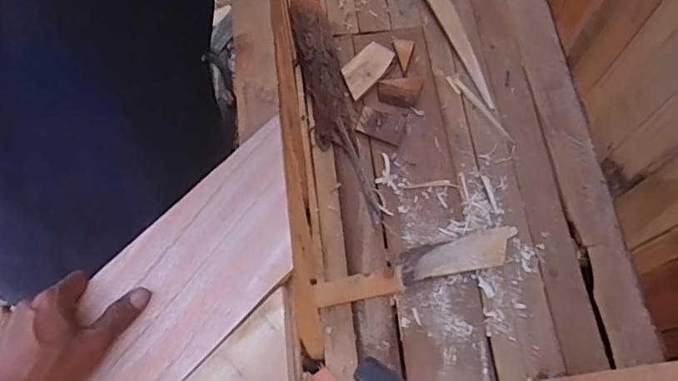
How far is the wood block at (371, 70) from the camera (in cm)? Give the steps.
Edge pixels: (351, 95), (394, 52)
Real size ~ 16.3 cm
Size in pixels = sqrt((394 - 351)**2 + (95 - 52)**2) = 61 px
Focal length ~ 550 px
Depth = focal length * real size / size in pixels = 550 * 16.3 / 61 = 147.0 cm
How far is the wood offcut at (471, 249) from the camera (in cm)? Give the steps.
Edge pixels: (412, 279), (517, 230)
Real size ~ 26.7 cm
Size in pixels = sqrt((517 - 412)**2 + (279 - 230)**2) = 116 px
Depth = focal length * real size / size in pixels = 550 * 26.7 / 116 = 126.6 cm
